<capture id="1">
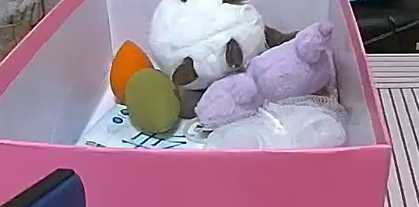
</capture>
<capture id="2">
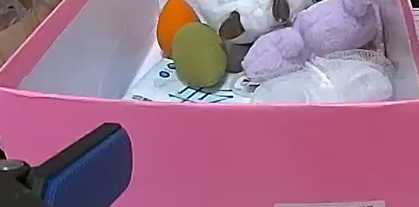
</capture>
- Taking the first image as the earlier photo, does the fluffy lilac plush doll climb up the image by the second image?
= yes
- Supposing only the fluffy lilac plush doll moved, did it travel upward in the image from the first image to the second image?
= yes
